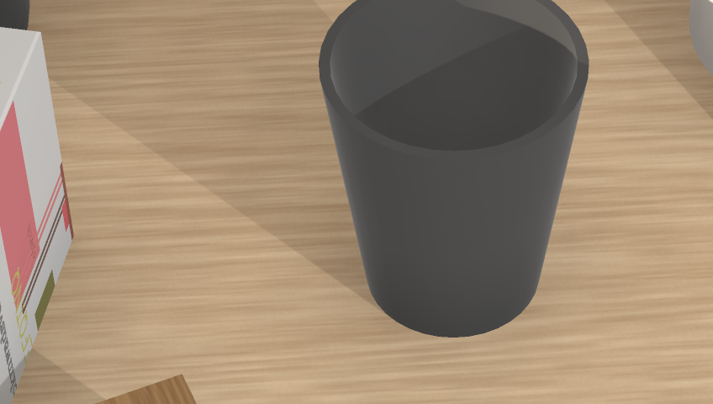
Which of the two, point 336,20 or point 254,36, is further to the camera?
point 254,36

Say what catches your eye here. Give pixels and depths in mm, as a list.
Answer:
- cup (453, 93): 702 mm

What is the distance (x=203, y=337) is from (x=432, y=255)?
0.076 m

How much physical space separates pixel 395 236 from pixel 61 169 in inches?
4.07

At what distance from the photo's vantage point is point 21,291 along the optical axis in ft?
2.237

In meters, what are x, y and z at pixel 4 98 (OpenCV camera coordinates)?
(-0.092, -0.027, 0.650)

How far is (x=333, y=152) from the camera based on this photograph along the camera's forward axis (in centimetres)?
74.9

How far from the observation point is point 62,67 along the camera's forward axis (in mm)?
777

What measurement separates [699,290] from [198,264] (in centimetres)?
14.4

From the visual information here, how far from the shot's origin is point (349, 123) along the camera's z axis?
640mm

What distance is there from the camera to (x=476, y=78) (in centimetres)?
69.7

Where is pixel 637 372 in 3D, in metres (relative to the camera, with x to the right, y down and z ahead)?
(0.077, 0.047, 0.688)

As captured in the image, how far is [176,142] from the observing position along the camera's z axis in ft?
2.472

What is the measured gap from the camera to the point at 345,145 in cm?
65.2

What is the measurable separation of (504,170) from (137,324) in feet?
0.417

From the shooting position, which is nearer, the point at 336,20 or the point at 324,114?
the point at 336,20

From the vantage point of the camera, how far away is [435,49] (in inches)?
27.22

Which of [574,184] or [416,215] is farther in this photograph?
[574,184]
